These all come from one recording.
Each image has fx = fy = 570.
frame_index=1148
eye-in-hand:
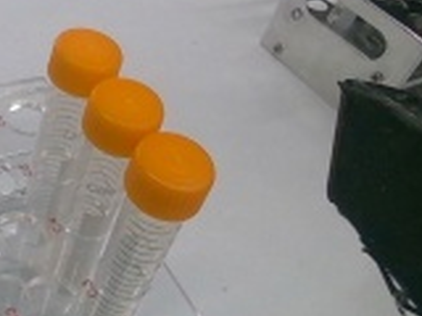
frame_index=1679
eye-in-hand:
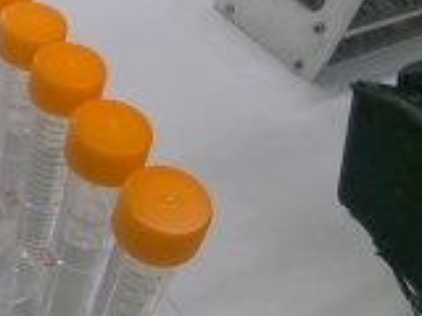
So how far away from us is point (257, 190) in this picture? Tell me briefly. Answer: Looks like 0.316m.
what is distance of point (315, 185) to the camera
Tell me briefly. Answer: The depth is 0.334m.
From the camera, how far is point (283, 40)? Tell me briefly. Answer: Approximately 0.409m.
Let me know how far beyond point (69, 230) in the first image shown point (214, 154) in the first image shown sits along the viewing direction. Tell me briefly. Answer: Approximately 0.158m.
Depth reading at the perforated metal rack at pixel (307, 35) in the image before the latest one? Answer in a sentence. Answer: The perforated metal rack at pixel (307, 35) in the image before the latest one sits about 0.406m away.
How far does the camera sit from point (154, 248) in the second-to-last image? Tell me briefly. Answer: Estimated at 0.153m.
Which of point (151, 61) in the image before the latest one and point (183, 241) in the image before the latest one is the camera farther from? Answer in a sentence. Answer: Point (151, 61) in the image before the latest one is deeper.
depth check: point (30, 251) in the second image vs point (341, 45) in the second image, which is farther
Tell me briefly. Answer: Point (341, 45) in the second image sits farther back.
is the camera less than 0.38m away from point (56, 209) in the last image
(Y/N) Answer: Y.
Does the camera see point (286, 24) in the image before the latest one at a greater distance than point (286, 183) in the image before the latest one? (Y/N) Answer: Y.
